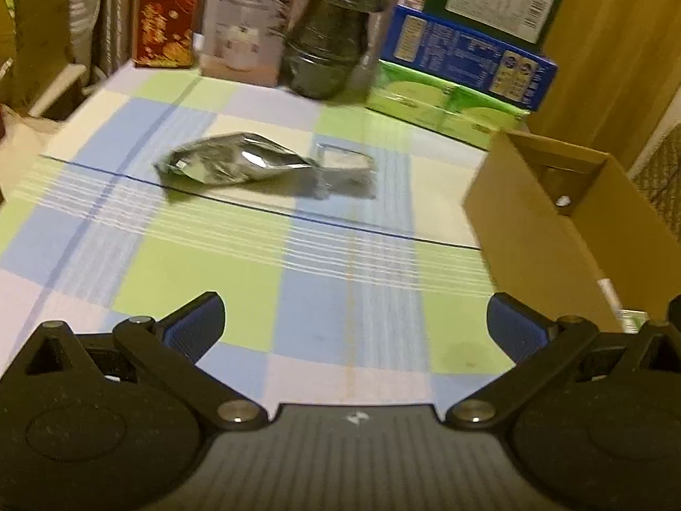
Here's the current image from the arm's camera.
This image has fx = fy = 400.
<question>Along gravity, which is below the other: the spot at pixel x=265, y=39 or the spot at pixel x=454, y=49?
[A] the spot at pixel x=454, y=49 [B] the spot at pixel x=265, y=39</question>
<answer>B</answer>
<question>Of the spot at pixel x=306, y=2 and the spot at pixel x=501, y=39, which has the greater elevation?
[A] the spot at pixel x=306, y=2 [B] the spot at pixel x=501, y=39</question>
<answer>B</answer>
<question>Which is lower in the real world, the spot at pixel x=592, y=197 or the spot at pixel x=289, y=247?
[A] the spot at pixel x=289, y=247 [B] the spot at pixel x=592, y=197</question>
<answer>A</answer>
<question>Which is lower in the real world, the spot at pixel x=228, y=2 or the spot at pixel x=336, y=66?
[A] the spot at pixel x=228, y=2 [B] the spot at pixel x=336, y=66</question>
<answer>B</answer>
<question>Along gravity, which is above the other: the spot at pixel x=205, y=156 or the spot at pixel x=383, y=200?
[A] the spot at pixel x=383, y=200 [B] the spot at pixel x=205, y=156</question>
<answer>B</answer>
